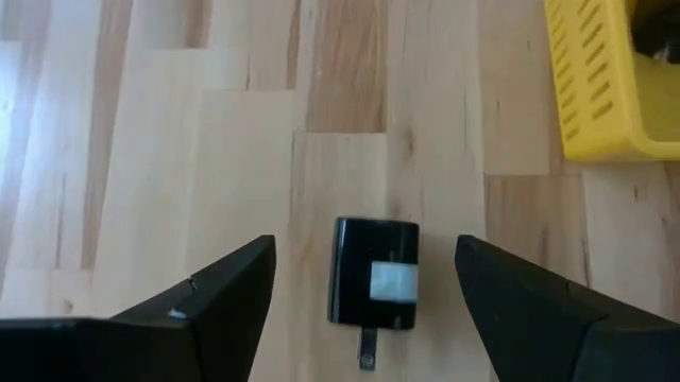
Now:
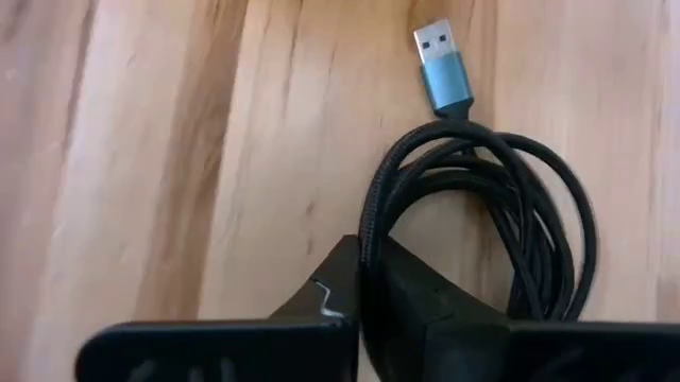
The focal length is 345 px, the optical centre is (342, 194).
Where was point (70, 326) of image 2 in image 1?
out of view
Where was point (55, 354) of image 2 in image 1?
out of view
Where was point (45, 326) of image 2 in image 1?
out of view
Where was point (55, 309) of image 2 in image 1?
out of view
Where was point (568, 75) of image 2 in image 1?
out of view
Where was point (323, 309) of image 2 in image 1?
on the gripper
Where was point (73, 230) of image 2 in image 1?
out of view
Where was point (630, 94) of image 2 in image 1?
out of view
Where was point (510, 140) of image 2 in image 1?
out of view
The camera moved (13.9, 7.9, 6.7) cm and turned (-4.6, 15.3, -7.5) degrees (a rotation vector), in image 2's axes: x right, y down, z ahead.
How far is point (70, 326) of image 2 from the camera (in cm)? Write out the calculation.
In image 1: out of view, so can't triangulate
Depth: about 10.0 cm
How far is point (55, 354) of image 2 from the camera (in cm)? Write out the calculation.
In image 1: out of view, so can't triangulate
Depth: about 9.9 cm
